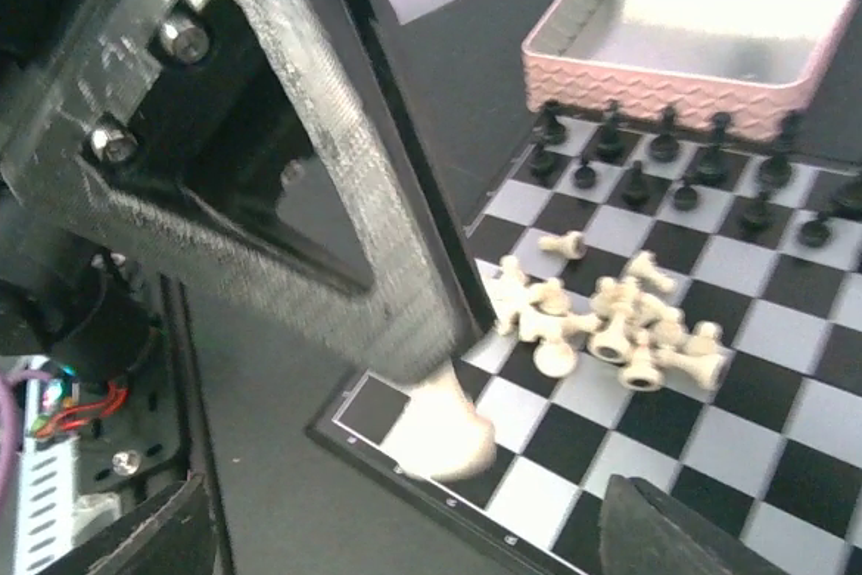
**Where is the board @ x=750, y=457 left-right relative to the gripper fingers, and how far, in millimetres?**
150 millimetres right

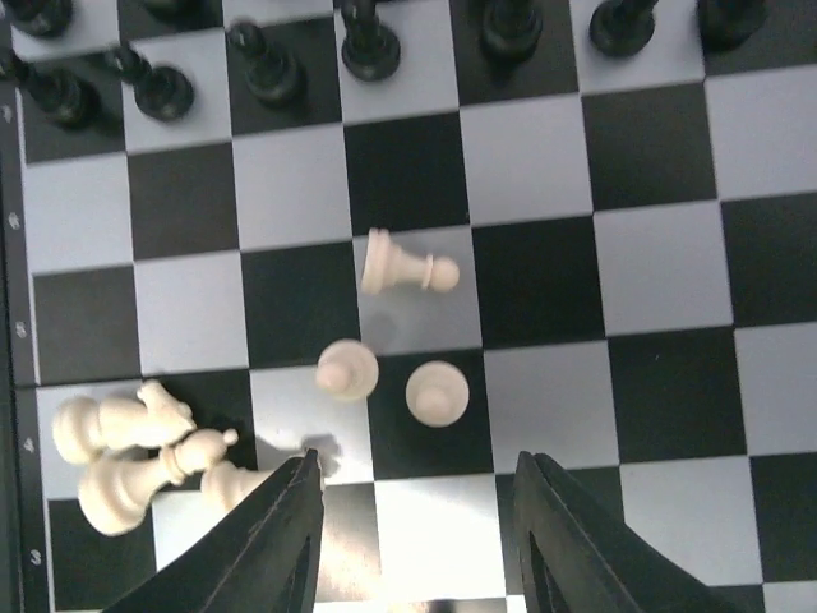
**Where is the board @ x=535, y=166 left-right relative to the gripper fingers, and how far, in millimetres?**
31 millimetres right

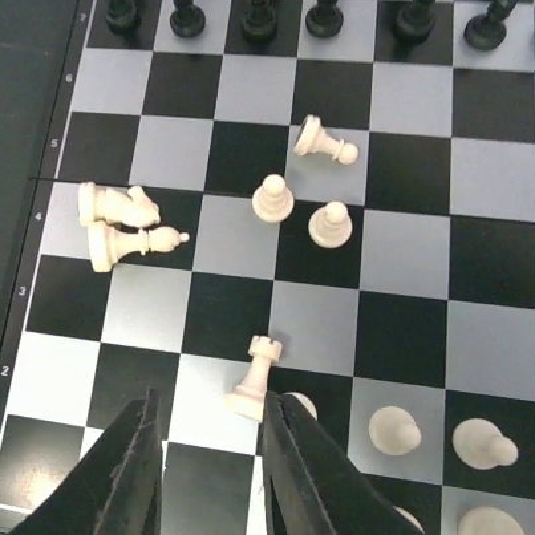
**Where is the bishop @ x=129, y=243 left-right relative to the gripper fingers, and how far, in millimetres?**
30 millimetres left

